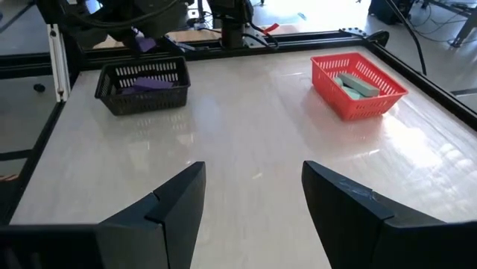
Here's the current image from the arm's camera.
Question: How far in the gripper's pointing direction does the black basket at (x=143, y=84) lie beyond the fingertips, in centimetres? Return JSON.
Answer: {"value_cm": 35.2}

Question: Give the horizontal offset in the image from the fingertips to the black basket at (x=143, y=84). I need it in centimetres. Return JSON. Use signs: + is right.
Answer: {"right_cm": -18.3}

